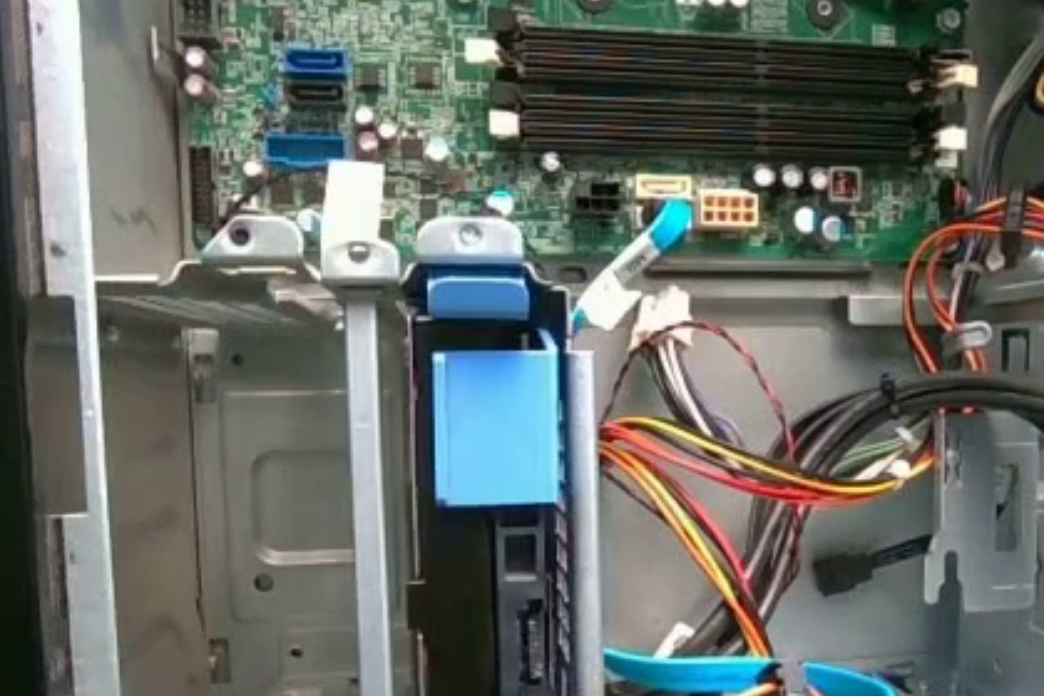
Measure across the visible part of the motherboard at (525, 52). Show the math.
Physical size ≈ 23.1 cm
Endpoints: (180, 52), (953, 52)
Size in pixels = 953 - 180 = 773 px
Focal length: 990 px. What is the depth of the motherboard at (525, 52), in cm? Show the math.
Distance from the camera = focal length * physical size / size in pixels = 990 * 23.1 / 773 = 29.6 cm
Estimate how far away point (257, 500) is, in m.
0.304
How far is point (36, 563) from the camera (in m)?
0.138
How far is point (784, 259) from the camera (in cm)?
32.1
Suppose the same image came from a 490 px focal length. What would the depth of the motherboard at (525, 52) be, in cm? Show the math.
Distance from the camera = focal length * physical size / size in pixels = 490 * 23.1 / 773 = 14.6 cm
